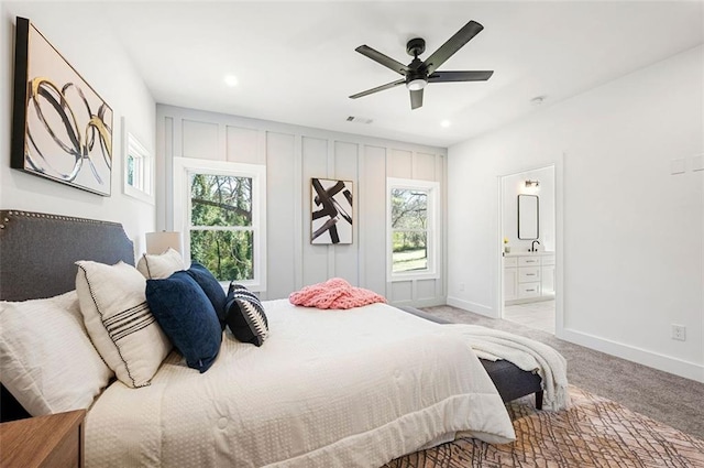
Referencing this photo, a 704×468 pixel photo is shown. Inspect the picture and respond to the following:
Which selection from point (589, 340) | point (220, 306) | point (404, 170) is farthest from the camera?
point (404, 170)

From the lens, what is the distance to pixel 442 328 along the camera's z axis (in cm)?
193

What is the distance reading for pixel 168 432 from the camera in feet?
3.40

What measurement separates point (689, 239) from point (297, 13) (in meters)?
3.58

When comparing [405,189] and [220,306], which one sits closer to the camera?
[220,306]

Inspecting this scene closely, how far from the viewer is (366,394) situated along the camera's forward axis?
136 cm

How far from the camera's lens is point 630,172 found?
2.91 meters

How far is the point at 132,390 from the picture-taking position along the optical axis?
1.14 m

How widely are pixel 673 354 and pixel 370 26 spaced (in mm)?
3674

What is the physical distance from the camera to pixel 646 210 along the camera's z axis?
2.80 metres

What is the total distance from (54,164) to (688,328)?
176 inches

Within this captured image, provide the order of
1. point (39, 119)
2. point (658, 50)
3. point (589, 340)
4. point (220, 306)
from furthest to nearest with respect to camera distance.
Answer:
point (589, 340) → point (658, 50) → point (220, 306) → point (39, 119)

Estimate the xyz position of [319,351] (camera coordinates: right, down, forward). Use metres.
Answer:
(-0.17, 0.60, 1.56)

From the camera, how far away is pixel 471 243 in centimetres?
479

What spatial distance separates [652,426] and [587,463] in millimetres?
695

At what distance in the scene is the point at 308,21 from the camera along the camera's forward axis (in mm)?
2191

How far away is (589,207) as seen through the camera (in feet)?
10.6

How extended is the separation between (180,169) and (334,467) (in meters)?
3.48

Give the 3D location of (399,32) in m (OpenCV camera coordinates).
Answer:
(0.36, -1.51, 2.29)

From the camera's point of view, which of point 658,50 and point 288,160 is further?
point 288,160

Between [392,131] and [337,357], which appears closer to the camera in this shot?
[337,357]

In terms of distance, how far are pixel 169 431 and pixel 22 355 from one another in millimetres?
489

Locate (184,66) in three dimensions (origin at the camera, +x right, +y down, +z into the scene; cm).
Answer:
(-151, -150, 274)
